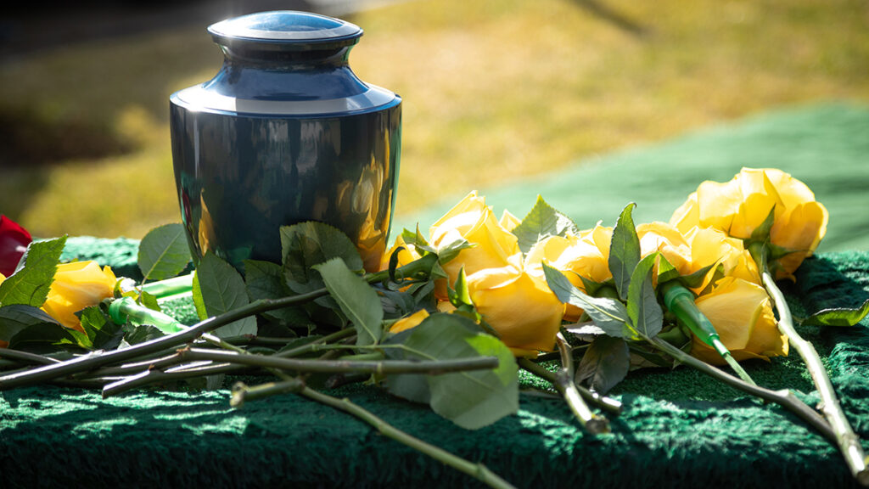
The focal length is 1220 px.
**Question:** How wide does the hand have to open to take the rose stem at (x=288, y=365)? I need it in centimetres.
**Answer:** 0.6

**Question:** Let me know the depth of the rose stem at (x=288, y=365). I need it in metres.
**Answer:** 0.761

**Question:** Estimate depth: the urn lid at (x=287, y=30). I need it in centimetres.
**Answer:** 90.0

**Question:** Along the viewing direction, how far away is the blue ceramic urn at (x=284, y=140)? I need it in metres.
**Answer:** 0.878

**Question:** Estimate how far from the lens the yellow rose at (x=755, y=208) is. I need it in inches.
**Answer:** 38.5

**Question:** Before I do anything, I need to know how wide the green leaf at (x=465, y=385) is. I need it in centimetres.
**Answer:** 5.7

